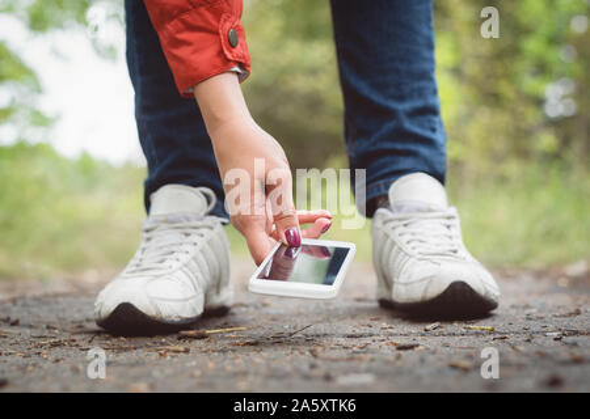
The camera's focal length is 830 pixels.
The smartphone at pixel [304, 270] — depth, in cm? 81.4 cm, roughly.
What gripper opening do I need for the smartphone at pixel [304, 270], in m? Best guess: 0.058 m.
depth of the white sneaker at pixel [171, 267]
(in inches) That's 34.8 in.
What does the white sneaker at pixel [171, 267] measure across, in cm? 11.5 cm, roughly.
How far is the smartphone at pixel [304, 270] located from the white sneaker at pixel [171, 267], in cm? Around 15.8 cm, point to point.
